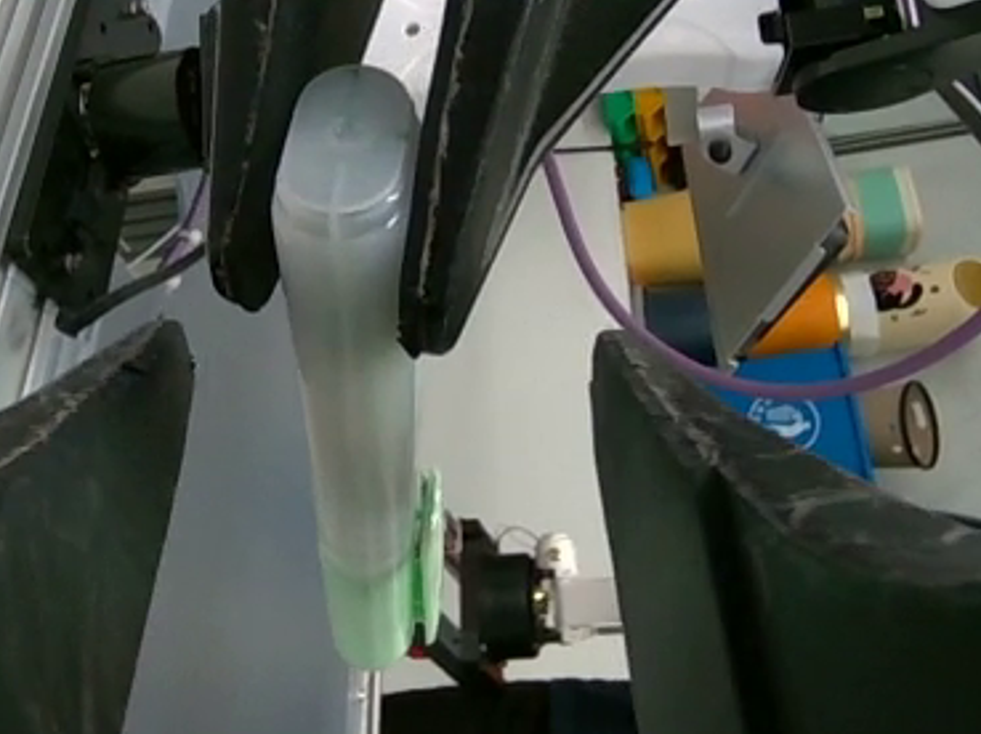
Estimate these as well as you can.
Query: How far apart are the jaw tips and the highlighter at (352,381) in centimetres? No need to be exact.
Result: 3
